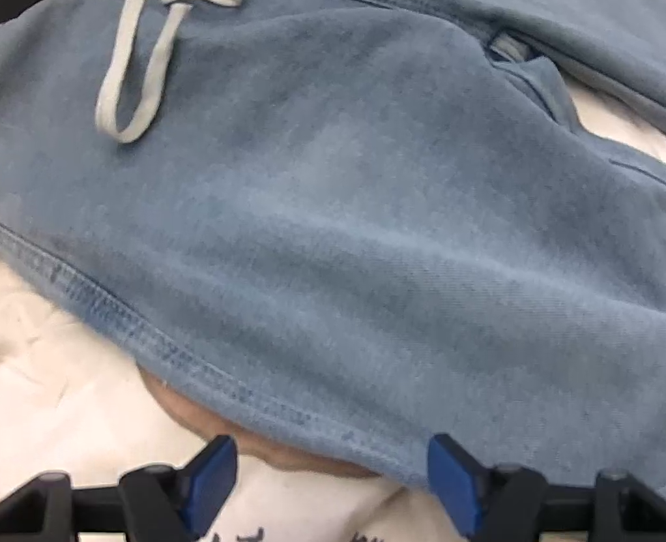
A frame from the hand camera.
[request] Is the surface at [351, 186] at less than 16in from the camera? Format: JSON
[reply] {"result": true}
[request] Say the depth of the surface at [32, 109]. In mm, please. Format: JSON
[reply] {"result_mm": 237}
